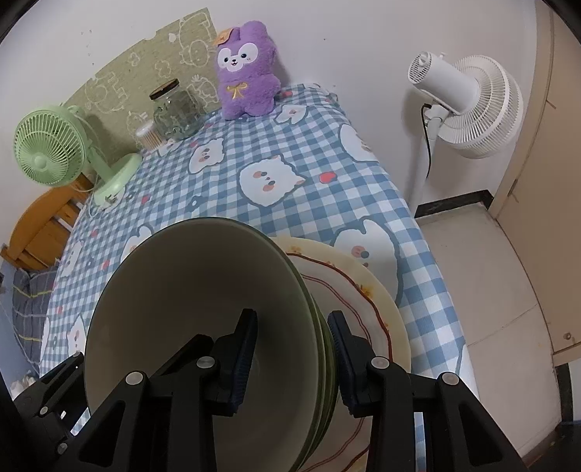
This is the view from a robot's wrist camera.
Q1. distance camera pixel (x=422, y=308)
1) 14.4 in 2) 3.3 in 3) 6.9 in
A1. 3) 6.9 in

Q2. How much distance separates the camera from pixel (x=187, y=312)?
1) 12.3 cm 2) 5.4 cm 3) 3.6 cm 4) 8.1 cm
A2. 1) 12.3 cm

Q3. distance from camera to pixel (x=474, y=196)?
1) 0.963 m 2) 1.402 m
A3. 1) 0.963 m

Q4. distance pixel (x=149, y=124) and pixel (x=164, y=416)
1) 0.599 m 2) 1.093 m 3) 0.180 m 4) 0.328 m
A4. 1) 0.599 m

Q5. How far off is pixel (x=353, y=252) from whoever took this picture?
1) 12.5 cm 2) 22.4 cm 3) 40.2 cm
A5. 2) 22.4 cm

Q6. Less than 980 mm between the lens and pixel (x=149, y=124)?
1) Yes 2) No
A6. 1) Yes

